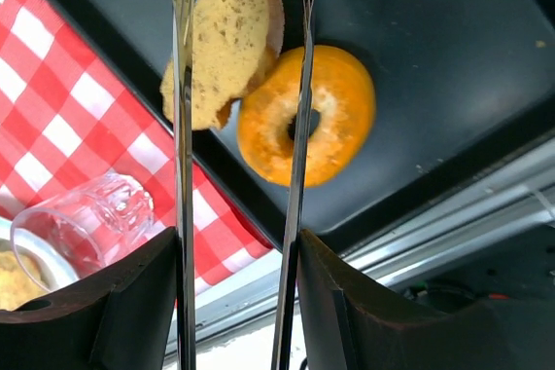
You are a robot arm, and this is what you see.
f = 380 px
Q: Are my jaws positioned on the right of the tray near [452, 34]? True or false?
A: False.
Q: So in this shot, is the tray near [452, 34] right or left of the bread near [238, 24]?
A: Right.
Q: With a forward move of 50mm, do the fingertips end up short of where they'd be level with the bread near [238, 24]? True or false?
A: True.
